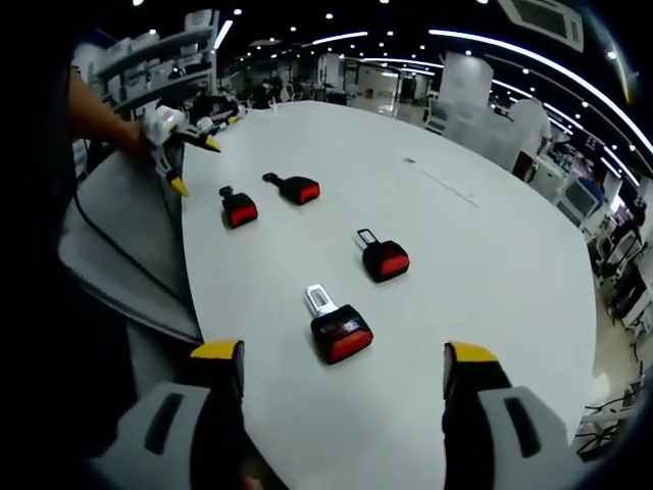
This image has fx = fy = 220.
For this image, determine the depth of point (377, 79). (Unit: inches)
161.4
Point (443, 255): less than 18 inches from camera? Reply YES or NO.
YES
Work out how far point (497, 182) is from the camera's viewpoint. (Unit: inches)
23.1
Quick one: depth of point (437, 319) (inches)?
9.1
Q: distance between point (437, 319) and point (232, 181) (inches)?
19.1
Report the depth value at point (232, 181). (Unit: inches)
17.5
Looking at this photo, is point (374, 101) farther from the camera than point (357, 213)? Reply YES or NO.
YES
